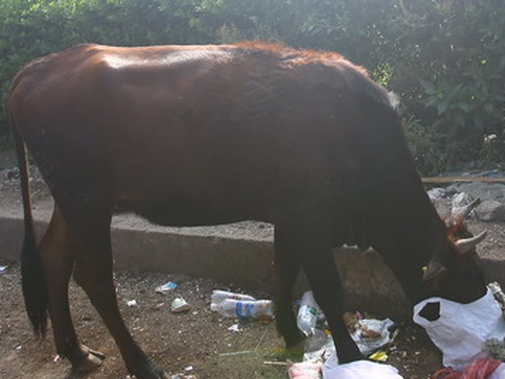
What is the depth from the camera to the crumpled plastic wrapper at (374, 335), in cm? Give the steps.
Opposite edges: (352, 334), (395, 334)
Actual size parallel to the image plane ≈ 27.2 cm
Apparent size = 395 - 352 = 43 px
Focal length ≈ 590 px
Depth = focal length * actual size / apparent size = 590 * 27.2 / 43 = 373.2 cm
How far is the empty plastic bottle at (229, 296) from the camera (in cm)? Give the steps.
Opposite edges: (210, 302), (252, 296)
Actual size parallel to the image plane ≈ 31.0 cm
Apparent size = sqrt((252 - 210)^2 + (302 - 296)^2) = 42 px
Depth = focal length * actual size / apparent size = 590 * 31.0 / 42 = 435.5 cm
